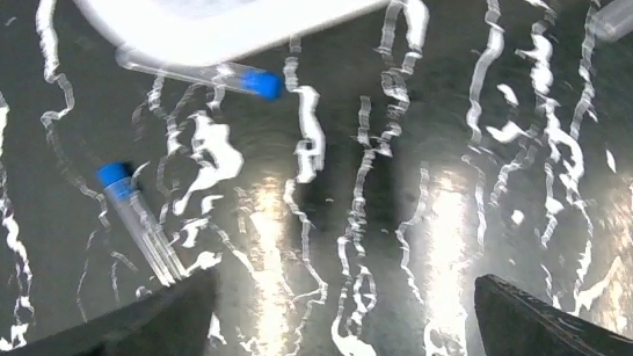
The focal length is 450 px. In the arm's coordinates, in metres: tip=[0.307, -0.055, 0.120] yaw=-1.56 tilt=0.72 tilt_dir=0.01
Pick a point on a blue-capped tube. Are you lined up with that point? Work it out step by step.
Blue-capped tube: at (142, 224)
Going straight down, the gripper lands at: (345, 230)
Offset right in the image ≈ -0.117 m
Offset up in the image ≈ 0.001 m
Image right, in the arm's axes = (cos(yaw), sin(yaw)) = (cos(-1.56), sin(-1.56)) = (0.011, -1.000)
Image up, in the arm's axes = (-sin(yaw), cos(yaw)) = (1.000, 0.011)
Move = offset right × image right + offset up × image up = -0.117 × (0.011, -1.000) + 0.001 × (1.000, 0.011) = (0.000, 0.117) m
Goal = tip + move = (0.307, -0.055) + (0.000, 0.117) = (0.307, 0.062) m
Distance to move = √(0.000² + 0.117²) = 0.117 m
Lined up (within 0.02 m)? 0.117 ≥ 0.02, so no
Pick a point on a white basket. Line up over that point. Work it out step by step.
White basket: at (234, 15)
Going straight down, the gripper lands at: (345, 230)
Offset right in the image ≈ -0.036 m
Offset up in the image ≈ 0.084 m
Image right, in the arm's axes = (cos(yaw), sin(yaw)) = (cos(-1.56), sin(-1.56)) = (0.011, -1.000)
Image up, in the arm's axes = (-sin(yaw), cos(yaw)) = (1.000, 0.011)
Move = offset right × image right + offset up × image up = -0.036 × (0.011, -1.000) + 0.084 × (1.000, 0.011) = (0.084, 0.037) m
Goal = tip + move = (0.307, -0.055) + (0.084, 0.037) = (0.391, -0.018) m
Distance to move = √(0.084² + 0.037²) = 0.092 m
Lined up to begin with (within 0.02 m)? 0.092 ≥ 0.02, so no
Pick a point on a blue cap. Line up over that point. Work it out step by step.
Blue cap: at (262, 82)
Going straight down, the gripper lands at: (345, 230)
Offset right in the image ≈ -0.044 m
Offset up in the image ≈ 0.078 m
Image right, in the arm's axes = (cos(yaw), sin(yaw)) = (cos(-1.56), sin(-1.56)) = (0.011, -1.000)
Image up, in the arm's axes = (-sin(yaw), cos(yaw)) = (1.000, 0.011)
Move = offset right × image right + offset up × image up = -0.044 × (0.011, -1.000) + 0.078 × (1.000, 0.011) = (0.078, 0.045) m
Goal = tip + move = (0.307, -0.055) + (0.078, 0.045) = (0.385, -0.010) m
Distance to move = √(0.078² + 0.045²) = 0.090 m
Lined up to begin with (within 0.02 m)? 0.090 ≥ 0.02, so no
